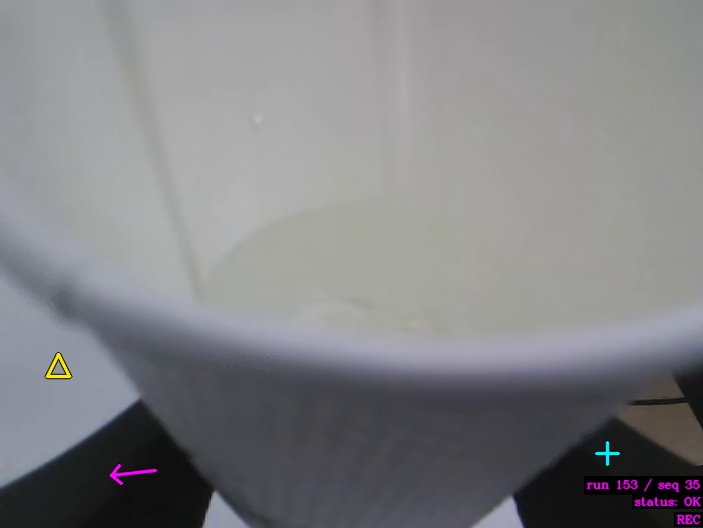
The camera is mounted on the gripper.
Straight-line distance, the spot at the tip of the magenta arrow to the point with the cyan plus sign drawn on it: 7 cm.
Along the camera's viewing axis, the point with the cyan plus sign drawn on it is 8 cm out.
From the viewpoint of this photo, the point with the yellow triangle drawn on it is 34 cm away.
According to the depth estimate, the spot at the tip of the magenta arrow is 7 cm from the camera.
